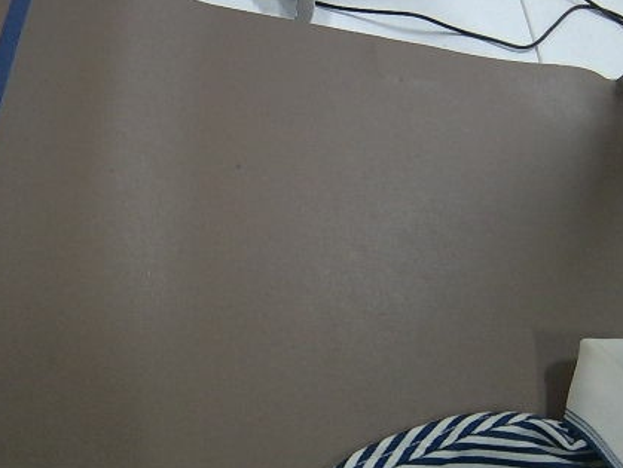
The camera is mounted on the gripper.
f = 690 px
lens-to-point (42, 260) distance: 28.3cm
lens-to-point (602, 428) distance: 30.8cm
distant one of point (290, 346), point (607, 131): point (607, 131)
